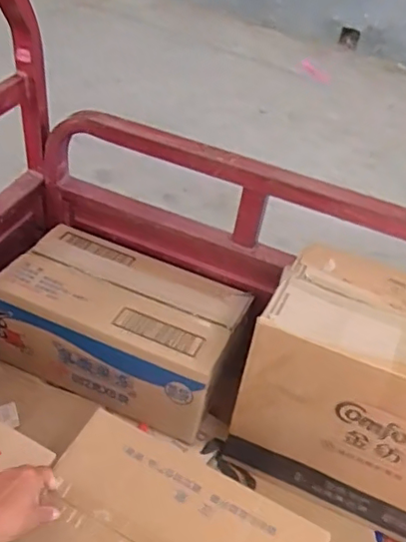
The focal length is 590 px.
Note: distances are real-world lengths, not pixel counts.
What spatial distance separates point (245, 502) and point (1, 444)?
335 millimetres

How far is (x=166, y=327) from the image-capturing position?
1002mm

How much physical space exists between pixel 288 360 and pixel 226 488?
7.94 inches

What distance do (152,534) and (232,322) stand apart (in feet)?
1.404

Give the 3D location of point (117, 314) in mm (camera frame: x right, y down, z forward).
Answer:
(-147, 77, 1000)

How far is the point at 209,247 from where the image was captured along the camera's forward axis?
1.116m

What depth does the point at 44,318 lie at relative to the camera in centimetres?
101.0

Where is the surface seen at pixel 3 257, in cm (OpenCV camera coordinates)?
(-39.9, -2.5, 116.6)

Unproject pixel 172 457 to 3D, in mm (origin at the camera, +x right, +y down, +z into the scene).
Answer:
(-42, 256, 776)

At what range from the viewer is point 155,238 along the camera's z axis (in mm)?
1153

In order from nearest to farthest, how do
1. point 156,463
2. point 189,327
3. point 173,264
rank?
point 156,463
point 189,327
point 173,264

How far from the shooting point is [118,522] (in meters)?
0.693

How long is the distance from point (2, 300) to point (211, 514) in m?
0.552

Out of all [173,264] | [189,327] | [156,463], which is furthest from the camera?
[173,264]

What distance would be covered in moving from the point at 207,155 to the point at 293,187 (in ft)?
0.500

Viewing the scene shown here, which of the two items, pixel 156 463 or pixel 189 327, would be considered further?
pixel 189 327

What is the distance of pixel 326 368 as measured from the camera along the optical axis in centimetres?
81.9

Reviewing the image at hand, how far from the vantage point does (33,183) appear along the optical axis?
116.5cm

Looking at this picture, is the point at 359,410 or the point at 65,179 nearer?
the point at 359,410

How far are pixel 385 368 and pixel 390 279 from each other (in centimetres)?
19.2

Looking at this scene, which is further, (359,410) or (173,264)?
(173,264)

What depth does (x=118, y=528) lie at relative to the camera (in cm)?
68.8

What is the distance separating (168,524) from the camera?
0.698 metres
